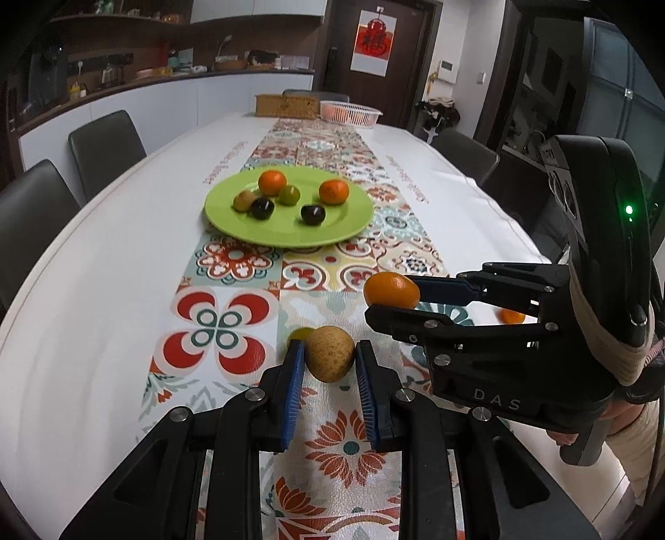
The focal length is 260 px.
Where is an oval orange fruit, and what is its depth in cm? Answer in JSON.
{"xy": [393, 289], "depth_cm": 15.4}
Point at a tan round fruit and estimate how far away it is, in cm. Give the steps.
Pixel: (328, 345)
Edge pixels: (330, 326), (330, 382)
Size in the image = 382 - 326 = 56 px
Real size ≈ 2.7 cm
Distance = focal length * real size / size in the image = 260 * 2.7 / 56 = 12.5 cm
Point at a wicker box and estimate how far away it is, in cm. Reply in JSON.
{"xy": [275, 106], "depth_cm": 81.9}
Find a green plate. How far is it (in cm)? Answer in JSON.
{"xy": [285, 229], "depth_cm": 28.3}
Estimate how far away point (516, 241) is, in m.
0.39
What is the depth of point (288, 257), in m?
0.26
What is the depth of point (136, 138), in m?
0.74
